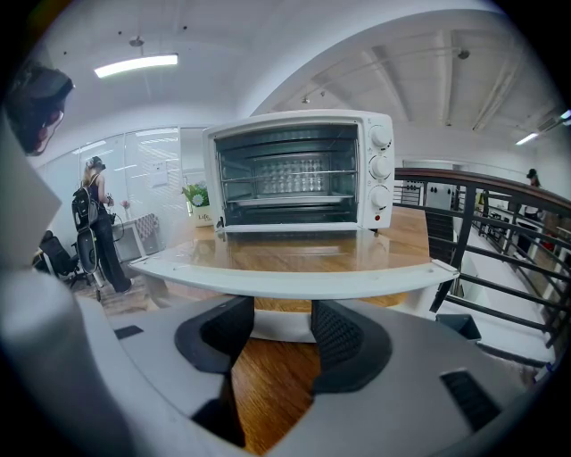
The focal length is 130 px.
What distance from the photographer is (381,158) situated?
8.74 inches

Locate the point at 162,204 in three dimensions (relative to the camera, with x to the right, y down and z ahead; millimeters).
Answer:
(-2472, -442, 2146)

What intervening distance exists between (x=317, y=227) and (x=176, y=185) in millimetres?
3177

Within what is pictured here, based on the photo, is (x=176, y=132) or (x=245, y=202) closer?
(x=245, y=202)

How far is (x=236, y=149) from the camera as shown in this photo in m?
0.310

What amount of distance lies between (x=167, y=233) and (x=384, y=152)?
134.30 inches

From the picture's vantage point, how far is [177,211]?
93.98 inches

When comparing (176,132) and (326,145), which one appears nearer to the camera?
(326,145)

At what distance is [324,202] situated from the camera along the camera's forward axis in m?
0.298

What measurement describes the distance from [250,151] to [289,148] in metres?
0.114

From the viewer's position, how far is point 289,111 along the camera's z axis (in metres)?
0.218

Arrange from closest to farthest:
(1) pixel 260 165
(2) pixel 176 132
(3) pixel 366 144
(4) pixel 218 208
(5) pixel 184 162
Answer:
1. (3) pixel 366 144
2. (4) pixel 218 208
3. (1) pixel 260 165
4. (2) pixel 176 132
5. (5) pixel 184 162

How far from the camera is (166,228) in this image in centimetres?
226.8

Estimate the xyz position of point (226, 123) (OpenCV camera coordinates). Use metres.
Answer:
(-0.127, -0.221, 0.233)

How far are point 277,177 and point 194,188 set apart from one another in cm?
29.9

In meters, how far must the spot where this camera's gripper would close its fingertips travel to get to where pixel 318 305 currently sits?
0.036

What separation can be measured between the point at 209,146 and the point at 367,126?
33.8cm

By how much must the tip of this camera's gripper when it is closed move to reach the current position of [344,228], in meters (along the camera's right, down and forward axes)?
(0.139, -0.048, 0.181)

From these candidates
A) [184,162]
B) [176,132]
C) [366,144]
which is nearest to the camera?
[366,144]

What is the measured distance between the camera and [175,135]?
198.8cm

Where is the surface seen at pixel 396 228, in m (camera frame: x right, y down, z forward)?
(0.316, 0.004, 0.322)

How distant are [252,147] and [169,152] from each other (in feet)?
10.220

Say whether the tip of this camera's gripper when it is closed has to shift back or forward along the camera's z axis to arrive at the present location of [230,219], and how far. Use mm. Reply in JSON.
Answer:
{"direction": "forward", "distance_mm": 226}

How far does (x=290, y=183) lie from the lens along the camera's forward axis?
1.644ft

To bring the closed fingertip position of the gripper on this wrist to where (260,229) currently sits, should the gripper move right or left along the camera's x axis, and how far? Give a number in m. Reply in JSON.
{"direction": "left", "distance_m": 0.052}

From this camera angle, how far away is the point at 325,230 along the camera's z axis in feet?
0.948

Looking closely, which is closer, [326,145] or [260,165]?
[326,145]
